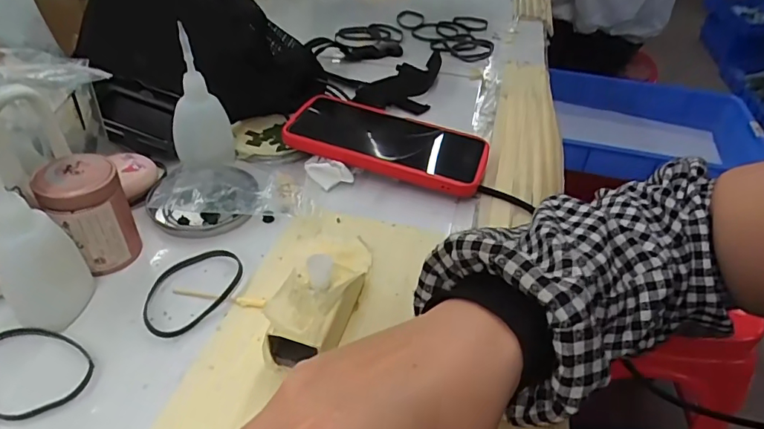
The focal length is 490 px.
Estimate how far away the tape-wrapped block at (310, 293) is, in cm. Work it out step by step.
Opposite edges: (340, 237), (283, 366)
True span across the view ≈ 8.1 cm
Span in pixels = √((340 − 283)² + (366 − 237)²) = 141 px
Distance = focal length × true span ÷ span in pixels = 490 × 8.1 ÷ 141 = 28.1 cm
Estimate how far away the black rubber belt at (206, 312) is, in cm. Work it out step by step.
Opposite edges: (147, 329), (236, 255)
True span across the view ≈ 7.3 cm
Span in pixels = √((236 − 147)² + (329 − 255)²) = 116 px
Distance = focal length × true span ÷ span in pixels = 490 × 7.3 ÷ 116 = 30.8 cm
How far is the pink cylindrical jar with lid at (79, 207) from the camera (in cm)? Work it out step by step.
Opposite edges: (62, 157), (119, 270)
True span across the view ≈ 7.9 cm
Span in pixels = √((119 − 62)² + (270 − 157)²) = 127 px
Distance = focal length × true span ÷ span in pixels = 490 × 7.9 ÷ 127 = 30.5 cm
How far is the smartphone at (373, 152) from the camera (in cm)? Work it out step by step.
Opposite edges: (287, 119), (484, 172)
True span across the view ≈ 17.7 cm
Span in pixels = √((484 − 287)² + (172 − 119)²) = 204 px
Distance = focal length × true span ÷ span in pixels = 490 × 17.7 ÷ 204 = 42.5 cm
